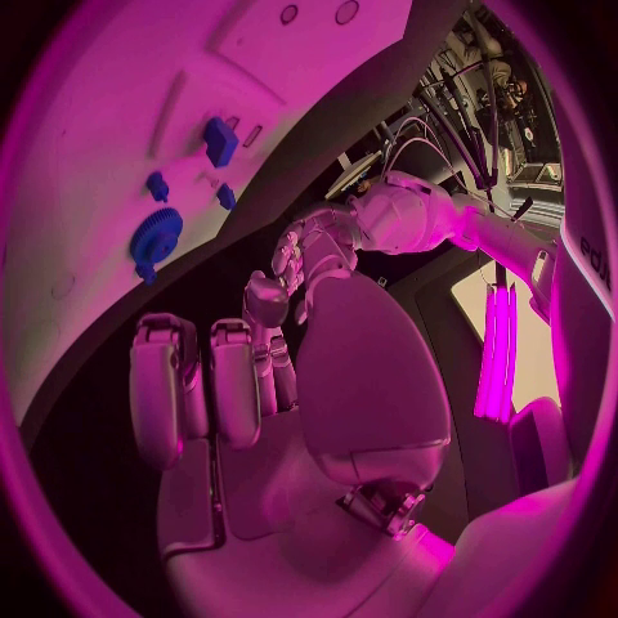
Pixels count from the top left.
The point at <245, 151> appears at a camera distance of 5.8 in.
Straight-line distance, the point at <245, 151> to the point at <216, 191>: 2.3 in.
Out of the point at <408, 286> and the point at <209, 198>, closest to the camera is the point at <209, 198>.
